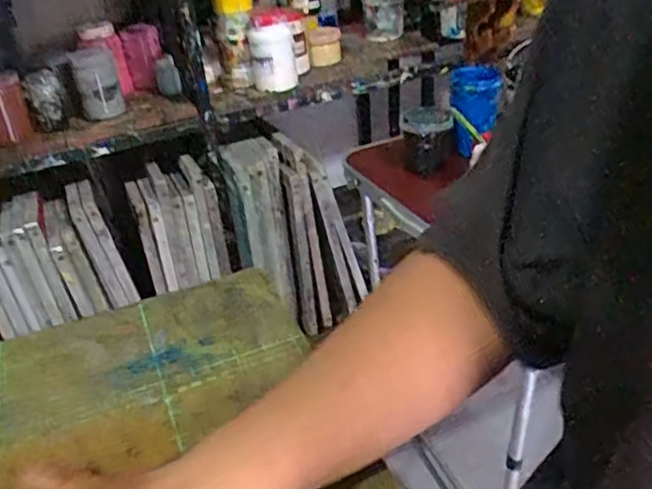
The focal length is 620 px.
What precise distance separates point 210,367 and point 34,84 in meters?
1.010

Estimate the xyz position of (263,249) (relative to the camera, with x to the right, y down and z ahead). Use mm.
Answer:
(-144, 12, 1419)

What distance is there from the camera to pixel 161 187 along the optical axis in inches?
51.44

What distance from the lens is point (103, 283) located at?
134.2 centimetres

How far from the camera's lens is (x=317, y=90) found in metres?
1.386

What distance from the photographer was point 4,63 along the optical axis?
1.259 meters

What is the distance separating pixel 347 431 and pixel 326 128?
4.015 ft

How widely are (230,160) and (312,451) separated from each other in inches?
48.50

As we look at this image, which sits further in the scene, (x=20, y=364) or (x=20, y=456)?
(x=20, y=364)

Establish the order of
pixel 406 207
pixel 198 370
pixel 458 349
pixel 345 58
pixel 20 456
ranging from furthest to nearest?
pixel 345 58, pixel 406 207, pixel 198 370, pixel 20 456, pixel 458 349

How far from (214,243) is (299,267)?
8.35 inches

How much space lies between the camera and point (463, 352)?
1.042 feet

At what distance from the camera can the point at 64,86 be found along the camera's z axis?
123.1 cm

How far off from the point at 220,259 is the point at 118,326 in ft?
3.426

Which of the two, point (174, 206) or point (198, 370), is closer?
point (198, 370)

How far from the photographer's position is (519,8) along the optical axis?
56.58 inches

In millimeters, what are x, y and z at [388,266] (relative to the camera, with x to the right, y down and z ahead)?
(194, 70, 1946)

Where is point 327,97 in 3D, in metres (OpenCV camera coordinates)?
(0.003, -0.329, 1.398)

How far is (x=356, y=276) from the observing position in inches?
66.68

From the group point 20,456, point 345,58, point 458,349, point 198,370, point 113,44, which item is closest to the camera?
point 458,349

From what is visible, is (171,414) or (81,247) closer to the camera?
(171,414)

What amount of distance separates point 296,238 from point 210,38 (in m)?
0.476

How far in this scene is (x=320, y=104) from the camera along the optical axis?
4.571 ft
